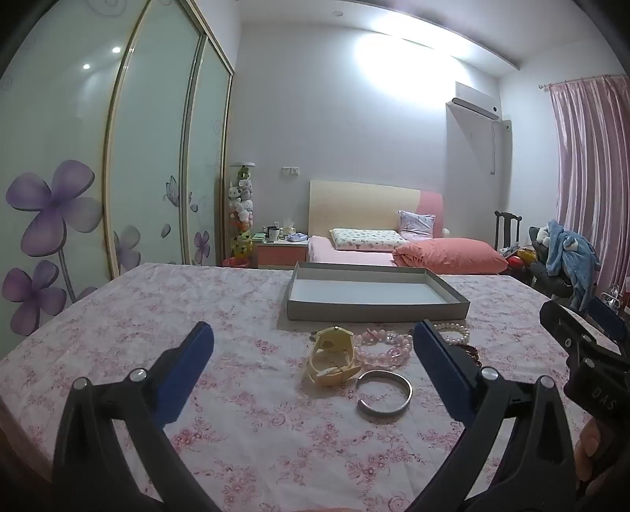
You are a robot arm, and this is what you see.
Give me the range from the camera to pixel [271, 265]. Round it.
I'd say 7 feet.
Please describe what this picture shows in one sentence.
A gripper with two open jaws is positioned over a surface covered with floral cloth, on which a cream watch, a silver bangle, beaded bracelets and a shallow grey box are placed, in a bedroom with a bed and a wardrobe with purple flower designs.
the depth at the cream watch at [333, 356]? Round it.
The depth is 1 foot.
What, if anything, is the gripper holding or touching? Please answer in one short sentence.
The gripper is not holding anything between its open jaws.
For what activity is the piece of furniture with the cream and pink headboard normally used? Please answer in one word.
Sleeping
